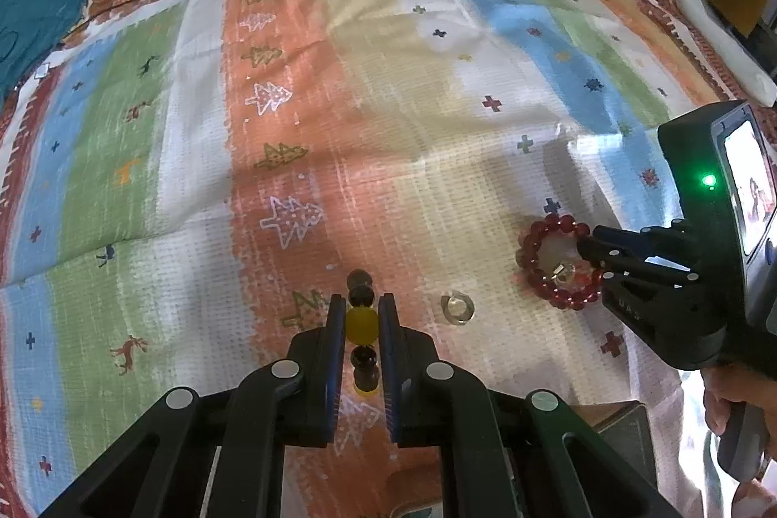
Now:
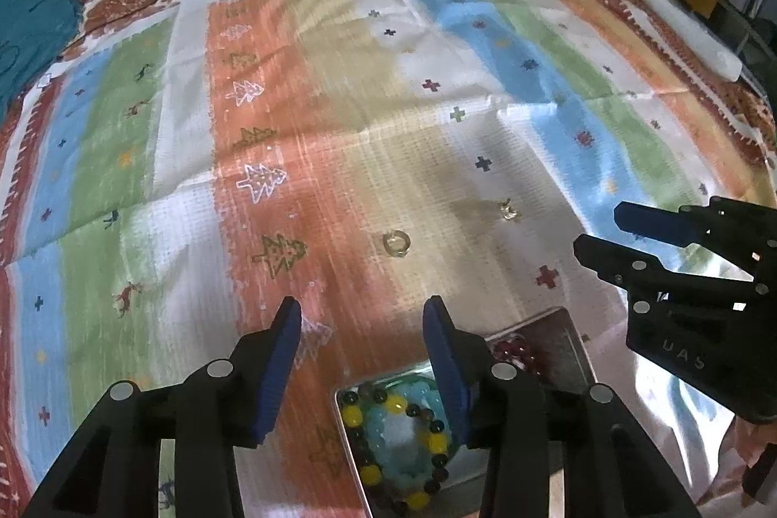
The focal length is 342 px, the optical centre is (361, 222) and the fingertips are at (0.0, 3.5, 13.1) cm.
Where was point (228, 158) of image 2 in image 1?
[249, 187]
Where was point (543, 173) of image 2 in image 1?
[612, 220]
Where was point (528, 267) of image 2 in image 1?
[594, 333]
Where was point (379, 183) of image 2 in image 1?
[437, 228]
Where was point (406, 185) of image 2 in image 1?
[468, 232]
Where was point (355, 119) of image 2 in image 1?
[408, 141]
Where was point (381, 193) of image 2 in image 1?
[440, 242]
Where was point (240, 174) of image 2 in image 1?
[264, 209]
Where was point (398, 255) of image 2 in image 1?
[458, 323]
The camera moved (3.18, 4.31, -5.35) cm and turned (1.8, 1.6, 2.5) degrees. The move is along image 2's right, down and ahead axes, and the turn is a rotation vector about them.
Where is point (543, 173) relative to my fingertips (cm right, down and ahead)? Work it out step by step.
Same point in image 1: (612, 220)
Lens distortion: too large to triangulate
Estimated depth ≈ 28.3 cm
Right of the camera ≈ 16.9 cm
Down from the camera ≈ -4.6 cm
Offset = (right, down, depth) - fingertips = (16.9, -4.6, 28.3) - (0.0, 3.5, 13.1) = (16.9, -8.1, 15.2) cm
Would closing now pinch that exact spot? no
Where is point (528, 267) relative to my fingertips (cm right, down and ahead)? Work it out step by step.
Same point in image 1: (594, 333)
Lens distortion: too large to triangulate
Estimated depth ≈ 24.9 cm
Right of the camera ≈ 13.3 cm
Down from the camera ≈ 3.6 cm
Offset = (right, down, depth) - fingertips = (13.3, 3.6, 24.9) - (0.0, 3.5, 13.1) = (13.3, 0.1, 11.8) cm
Would closing now pinch that exact spot? no
